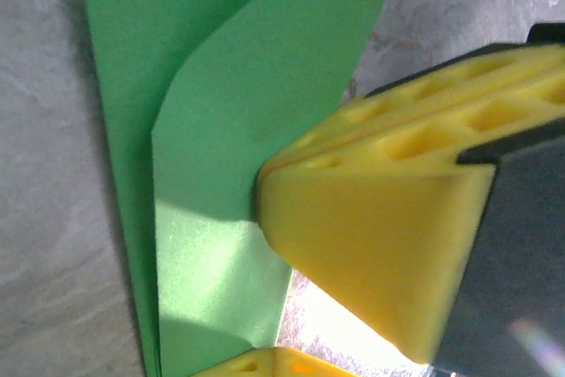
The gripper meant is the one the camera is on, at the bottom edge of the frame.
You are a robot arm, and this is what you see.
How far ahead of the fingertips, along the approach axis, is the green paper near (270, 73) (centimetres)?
0.7 centimetres
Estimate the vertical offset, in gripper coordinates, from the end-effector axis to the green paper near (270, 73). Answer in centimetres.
6.8 centimetres up
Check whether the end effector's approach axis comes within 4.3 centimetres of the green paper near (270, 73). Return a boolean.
False
